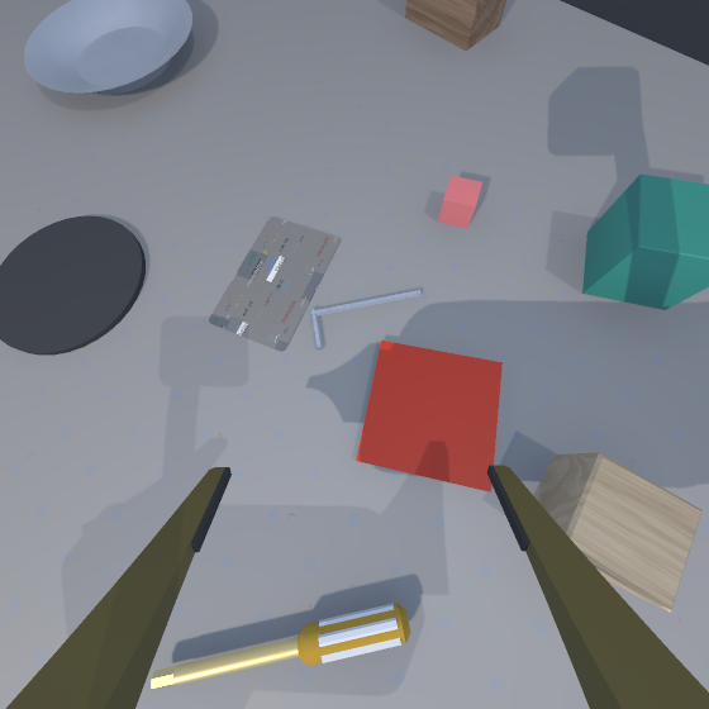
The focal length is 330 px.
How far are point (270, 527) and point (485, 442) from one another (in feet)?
0.383

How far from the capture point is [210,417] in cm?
18.5

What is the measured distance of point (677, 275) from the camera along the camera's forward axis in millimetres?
163

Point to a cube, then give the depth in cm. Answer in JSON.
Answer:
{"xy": [651, 244], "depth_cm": 15.3}

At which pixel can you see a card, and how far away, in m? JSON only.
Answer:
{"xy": [275, 282], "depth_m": 0.210}

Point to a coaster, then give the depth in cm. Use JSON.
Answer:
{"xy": [69, 285], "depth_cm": 21.5}

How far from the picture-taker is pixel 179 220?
232 millimetres

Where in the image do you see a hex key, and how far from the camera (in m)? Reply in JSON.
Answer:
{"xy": [350, 307], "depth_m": 0.198}

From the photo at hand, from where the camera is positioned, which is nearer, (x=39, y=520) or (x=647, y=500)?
(x=647, y=500)

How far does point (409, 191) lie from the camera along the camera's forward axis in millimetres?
228

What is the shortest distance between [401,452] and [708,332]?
186mm

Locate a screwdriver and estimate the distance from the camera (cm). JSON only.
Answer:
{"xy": [308, 646], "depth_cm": 13.7}

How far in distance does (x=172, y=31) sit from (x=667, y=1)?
2216mm

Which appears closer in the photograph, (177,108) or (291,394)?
(291,394)

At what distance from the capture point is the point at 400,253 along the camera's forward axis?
212mm

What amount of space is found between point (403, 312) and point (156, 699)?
0.220m

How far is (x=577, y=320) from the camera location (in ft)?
0.627

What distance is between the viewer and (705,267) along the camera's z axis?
155mm

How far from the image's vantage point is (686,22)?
1349 millimetres

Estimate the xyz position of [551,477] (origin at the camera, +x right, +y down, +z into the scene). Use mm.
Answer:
(94, 59, 157)

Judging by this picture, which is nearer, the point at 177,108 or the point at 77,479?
the point at 77,479

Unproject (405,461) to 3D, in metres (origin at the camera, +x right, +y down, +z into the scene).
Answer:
(0.026, 0.054, 0.167)

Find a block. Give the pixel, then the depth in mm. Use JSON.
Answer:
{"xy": [622, 523], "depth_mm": 123}
